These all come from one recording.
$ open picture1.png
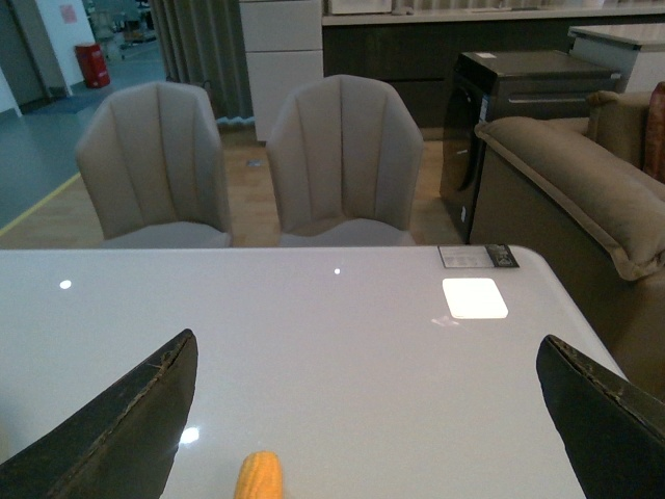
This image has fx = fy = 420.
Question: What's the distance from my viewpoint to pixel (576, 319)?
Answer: Estimated at 65.3 cm.

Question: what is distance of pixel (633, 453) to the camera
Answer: 7.2 cm.

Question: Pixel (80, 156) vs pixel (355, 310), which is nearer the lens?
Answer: Pixel (355, 310) is closest.

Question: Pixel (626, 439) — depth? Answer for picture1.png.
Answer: 7.3 cm from the camera.

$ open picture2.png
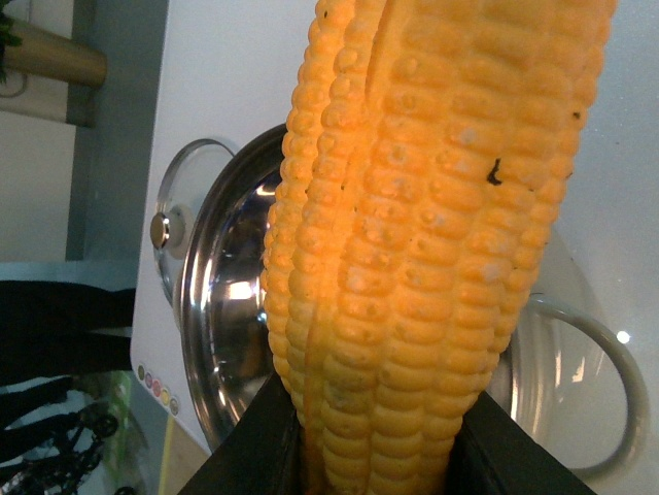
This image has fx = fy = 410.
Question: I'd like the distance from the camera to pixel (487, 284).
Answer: Roughly 6.4 cm from the viewpoint.

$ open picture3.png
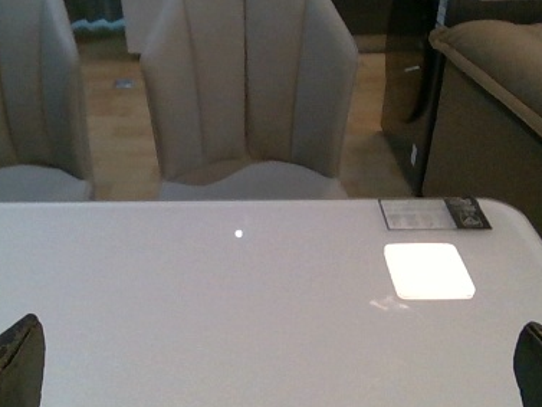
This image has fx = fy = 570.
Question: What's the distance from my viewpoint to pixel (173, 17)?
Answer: Approximately 116.3 cm.

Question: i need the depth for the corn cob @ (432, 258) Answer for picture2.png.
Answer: 6.2 cm.

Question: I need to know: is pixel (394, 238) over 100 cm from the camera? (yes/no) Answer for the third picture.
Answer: No

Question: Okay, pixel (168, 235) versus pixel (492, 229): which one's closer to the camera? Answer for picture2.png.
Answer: I'd say pixel (492, 229).

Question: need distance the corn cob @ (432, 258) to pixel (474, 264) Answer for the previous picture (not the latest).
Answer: About 0.7 cm apart.

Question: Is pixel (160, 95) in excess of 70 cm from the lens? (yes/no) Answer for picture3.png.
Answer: Yes

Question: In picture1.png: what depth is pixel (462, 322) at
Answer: The depth is 64.8 cm.

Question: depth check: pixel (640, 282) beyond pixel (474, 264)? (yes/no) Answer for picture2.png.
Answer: Yes

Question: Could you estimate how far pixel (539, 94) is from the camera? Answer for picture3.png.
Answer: The depth is 134.5 cm.

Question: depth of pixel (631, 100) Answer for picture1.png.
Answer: It's about 140.3 cm away.

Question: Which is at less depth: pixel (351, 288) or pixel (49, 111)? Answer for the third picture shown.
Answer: Pixel (351, 288) is nearer the lens.

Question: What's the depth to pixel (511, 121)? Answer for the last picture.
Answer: Looks like 145.1 cm.

